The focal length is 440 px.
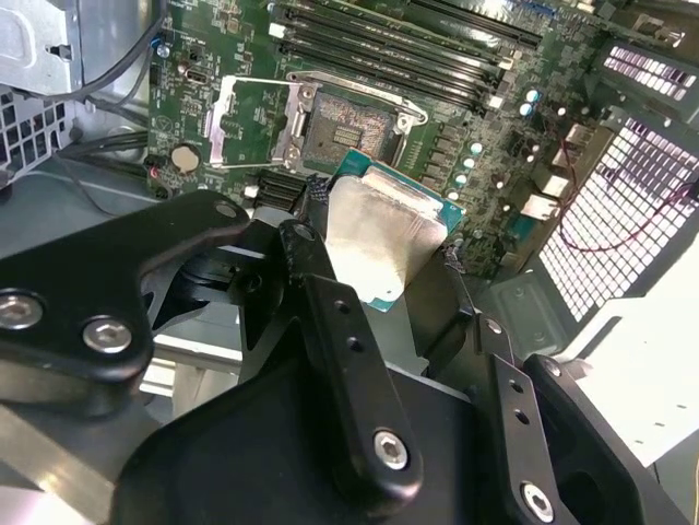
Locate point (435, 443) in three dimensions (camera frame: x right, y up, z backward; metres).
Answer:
(0.015, -0.032, -0.075)

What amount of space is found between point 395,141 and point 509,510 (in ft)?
0.930

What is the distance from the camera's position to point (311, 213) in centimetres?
12.7

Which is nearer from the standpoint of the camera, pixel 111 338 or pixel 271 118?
pixel 111 338

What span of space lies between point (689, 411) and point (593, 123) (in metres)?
0.429

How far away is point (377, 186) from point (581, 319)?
19.6cm

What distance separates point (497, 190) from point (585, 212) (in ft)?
0.234

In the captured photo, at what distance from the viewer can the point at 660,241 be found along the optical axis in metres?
0.219

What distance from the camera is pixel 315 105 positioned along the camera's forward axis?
0.989 feet

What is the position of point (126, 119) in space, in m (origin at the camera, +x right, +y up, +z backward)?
(-0.171, 0.108, -0.332)

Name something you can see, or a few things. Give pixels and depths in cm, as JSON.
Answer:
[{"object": "cpu cover", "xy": [246, 123], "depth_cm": 31.5}]

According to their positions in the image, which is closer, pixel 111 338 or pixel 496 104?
pixel 111 338

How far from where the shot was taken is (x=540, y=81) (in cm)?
29.2

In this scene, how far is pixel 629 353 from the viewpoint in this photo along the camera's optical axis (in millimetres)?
466

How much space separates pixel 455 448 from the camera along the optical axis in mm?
76

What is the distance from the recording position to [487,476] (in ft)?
0.232

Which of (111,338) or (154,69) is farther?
(154,69)

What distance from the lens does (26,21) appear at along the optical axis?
206 millimetres
